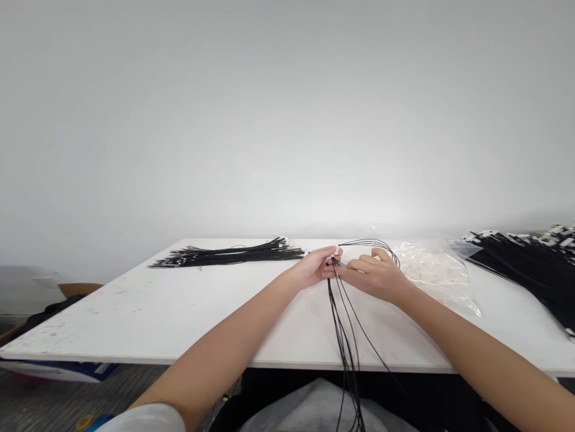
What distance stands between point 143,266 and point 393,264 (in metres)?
0.620

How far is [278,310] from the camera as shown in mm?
323

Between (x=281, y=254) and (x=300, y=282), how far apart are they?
0.663 feet

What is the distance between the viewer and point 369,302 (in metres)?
0.339

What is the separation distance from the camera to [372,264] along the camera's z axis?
11.52 inches

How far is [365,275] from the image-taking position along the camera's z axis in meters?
0.281

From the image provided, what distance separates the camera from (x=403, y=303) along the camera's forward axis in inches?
10.23

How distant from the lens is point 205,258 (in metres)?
0.559

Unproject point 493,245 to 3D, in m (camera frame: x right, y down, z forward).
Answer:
(0.533, 0.102, 0.408)

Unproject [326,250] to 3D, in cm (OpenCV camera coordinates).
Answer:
(7.8, 9.0, 36.3)

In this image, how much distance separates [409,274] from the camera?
1.194 feet

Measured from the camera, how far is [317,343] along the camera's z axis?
0.280 m

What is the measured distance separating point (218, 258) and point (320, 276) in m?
0.314

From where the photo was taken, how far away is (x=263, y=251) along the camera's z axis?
56.2 centimetres

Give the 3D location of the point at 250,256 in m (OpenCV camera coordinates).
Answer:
(-0.098, 0.149, 0.548)

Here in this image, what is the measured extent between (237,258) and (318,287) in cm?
24.6
